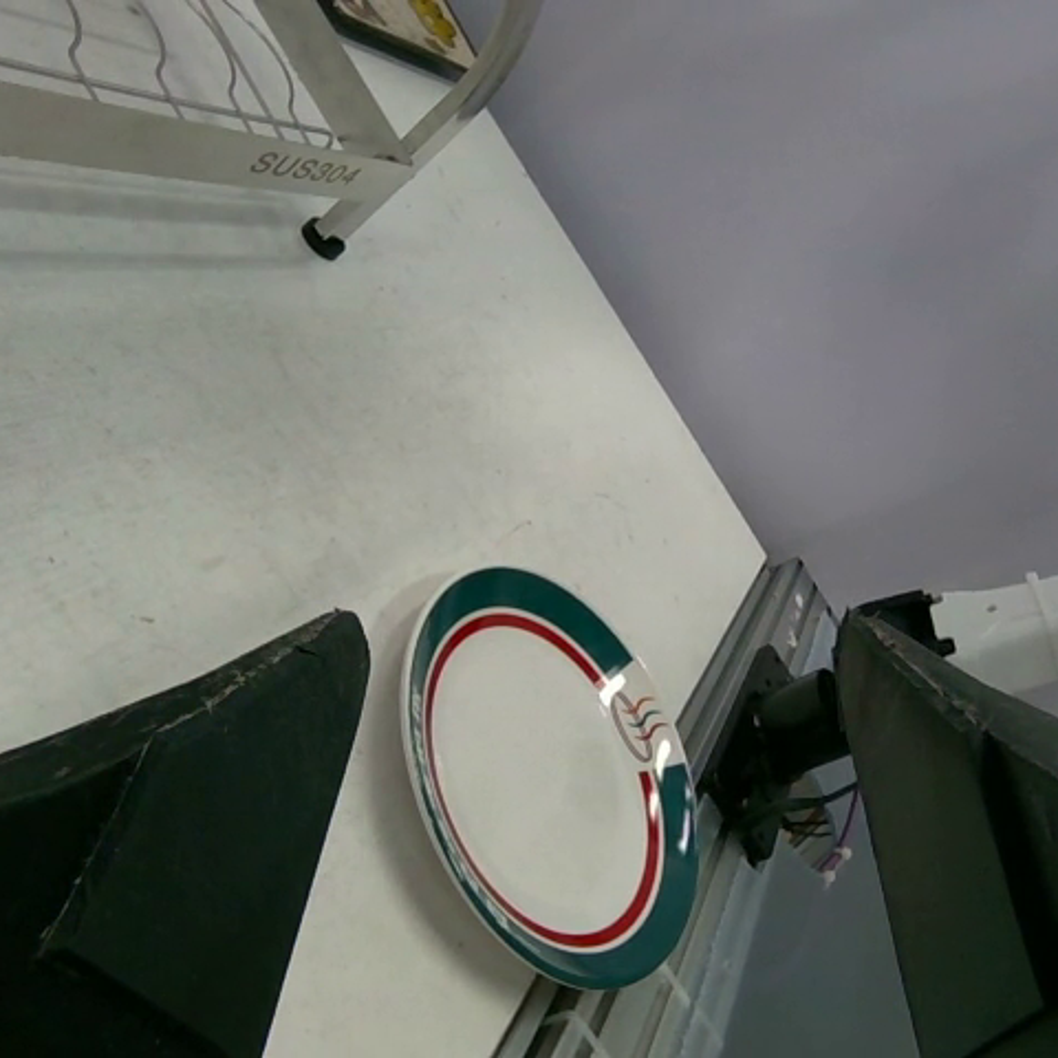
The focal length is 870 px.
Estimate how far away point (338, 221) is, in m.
0.46
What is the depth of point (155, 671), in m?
0.28
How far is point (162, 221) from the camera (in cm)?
38.1
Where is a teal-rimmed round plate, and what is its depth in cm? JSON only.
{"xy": [547, 772], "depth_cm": 41.2}
